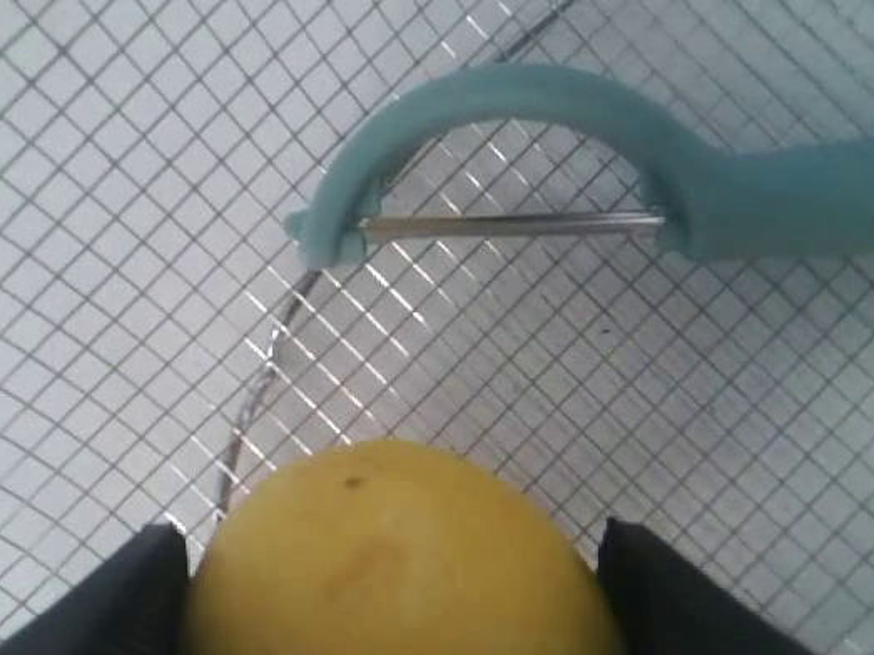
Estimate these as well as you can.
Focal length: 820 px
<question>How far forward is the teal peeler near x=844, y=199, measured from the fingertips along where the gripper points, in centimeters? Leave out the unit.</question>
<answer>3.9</answer>
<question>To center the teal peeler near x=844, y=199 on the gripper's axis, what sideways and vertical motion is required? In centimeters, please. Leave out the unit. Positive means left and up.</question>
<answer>-7.5, 4.9</answer>
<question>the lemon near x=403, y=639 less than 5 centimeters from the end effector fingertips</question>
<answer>yes</answer>
